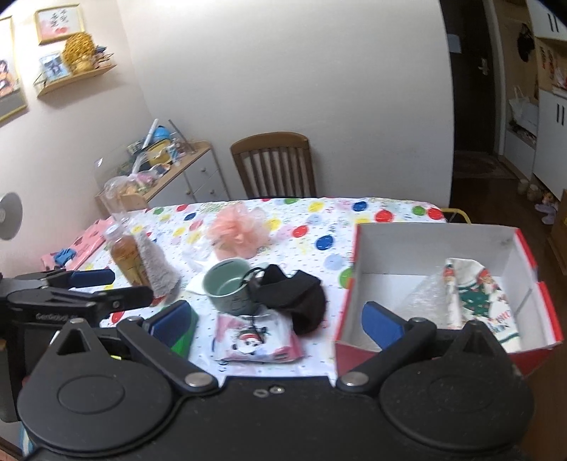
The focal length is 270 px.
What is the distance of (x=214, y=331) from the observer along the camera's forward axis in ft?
1.34

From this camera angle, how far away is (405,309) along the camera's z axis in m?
0.33

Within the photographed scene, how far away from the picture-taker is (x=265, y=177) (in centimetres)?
135.7

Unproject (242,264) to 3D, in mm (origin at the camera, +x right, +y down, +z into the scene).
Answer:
(-59, 36, 427)

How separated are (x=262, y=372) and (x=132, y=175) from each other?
3.200ft

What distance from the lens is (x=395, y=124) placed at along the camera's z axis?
40.58 inches

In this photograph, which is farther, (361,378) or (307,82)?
(307,82)

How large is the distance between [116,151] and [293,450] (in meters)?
1.37

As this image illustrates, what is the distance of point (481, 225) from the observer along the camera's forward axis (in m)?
0.30

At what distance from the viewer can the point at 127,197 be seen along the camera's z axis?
900mm

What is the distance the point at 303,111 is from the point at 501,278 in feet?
3.50

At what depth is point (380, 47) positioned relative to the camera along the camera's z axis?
824 mm

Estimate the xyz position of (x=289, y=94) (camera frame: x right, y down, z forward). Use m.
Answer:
(0.049, -0.676, 1.073)

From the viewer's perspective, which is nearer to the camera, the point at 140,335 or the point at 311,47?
the point at 140,335

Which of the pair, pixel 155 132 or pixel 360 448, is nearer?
pixel 360 448

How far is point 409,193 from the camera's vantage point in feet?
4.00

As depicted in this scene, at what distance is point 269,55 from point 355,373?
1260 mm

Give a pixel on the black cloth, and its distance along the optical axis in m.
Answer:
(297, 294), 0.366 m
